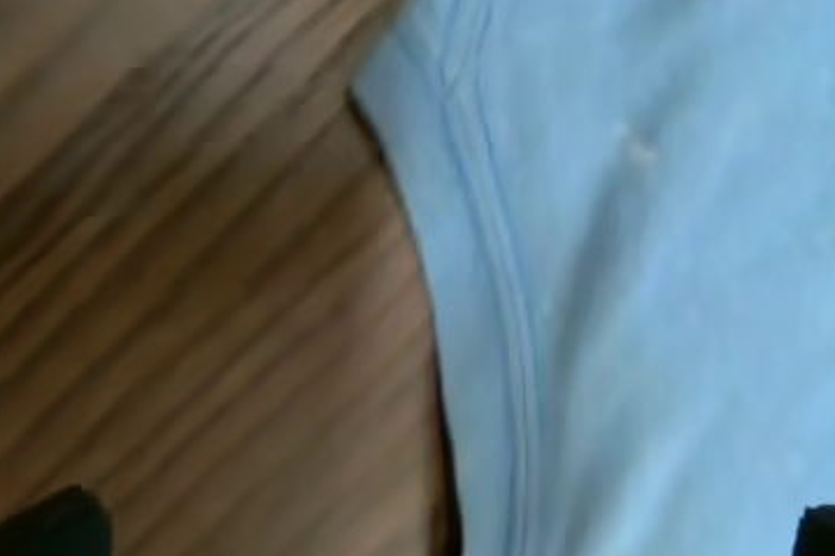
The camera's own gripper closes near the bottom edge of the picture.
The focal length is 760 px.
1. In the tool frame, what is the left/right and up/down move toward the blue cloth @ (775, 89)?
Right by 7.4 centimeters / up by 3.2 centimeters.
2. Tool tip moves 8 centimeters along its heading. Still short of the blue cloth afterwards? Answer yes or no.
Yes.
